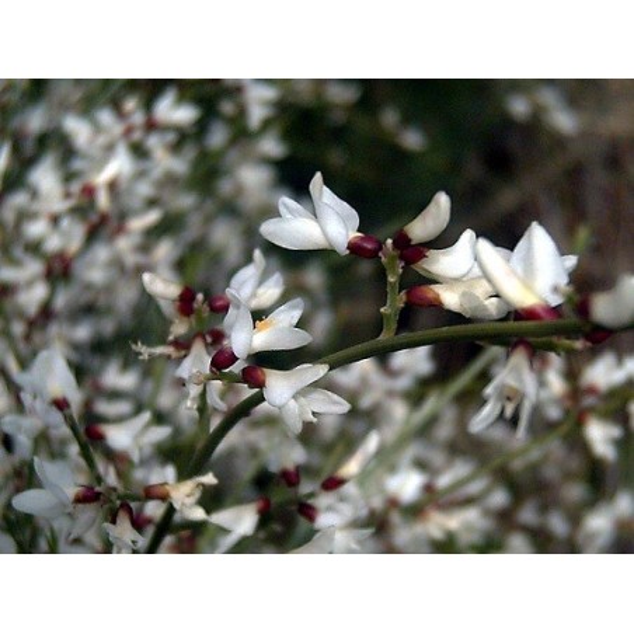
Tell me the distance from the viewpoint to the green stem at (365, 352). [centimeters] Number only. 17.5
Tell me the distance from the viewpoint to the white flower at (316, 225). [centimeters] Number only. 18.5
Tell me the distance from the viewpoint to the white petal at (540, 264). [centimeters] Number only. 17.5
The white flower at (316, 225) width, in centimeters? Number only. 0.9
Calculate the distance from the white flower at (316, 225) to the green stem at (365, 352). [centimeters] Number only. 1.9
